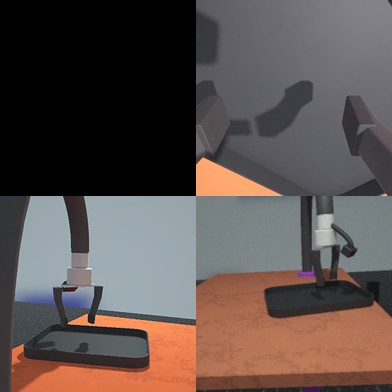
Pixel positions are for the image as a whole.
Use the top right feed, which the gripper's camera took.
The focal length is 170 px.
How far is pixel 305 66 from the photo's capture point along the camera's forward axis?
5.81 inches

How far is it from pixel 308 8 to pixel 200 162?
0.753ft

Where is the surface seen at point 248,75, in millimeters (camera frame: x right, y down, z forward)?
(-41, -20, 155)

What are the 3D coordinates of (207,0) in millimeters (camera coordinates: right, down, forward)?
(-62, -70, 124)

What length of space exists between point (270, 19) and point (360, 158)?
0.625 ft

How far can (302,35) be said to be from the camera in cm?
13.4

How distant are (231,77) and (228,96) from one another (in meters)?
0.02

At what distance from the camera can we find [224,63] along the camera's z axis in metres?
0.15

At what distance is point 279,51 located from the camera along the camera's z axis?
0.465 ft

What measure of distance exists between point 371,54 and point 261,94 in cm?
10.5

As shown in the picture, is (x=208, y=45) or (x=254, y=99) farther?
(x=254, y=99)

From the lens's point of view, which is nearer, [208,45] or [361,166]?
[208,45]

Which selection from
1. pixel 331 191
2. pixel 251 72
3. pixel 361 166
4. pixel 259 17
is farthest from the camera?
pixel 331 191

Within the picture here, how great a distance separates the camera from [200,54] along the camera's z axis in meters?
0.15

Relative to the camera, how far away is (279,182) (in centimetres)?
22.9

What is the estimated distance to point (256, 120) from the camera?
0.18 m

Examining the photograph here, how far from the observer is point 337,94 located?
0.530ft
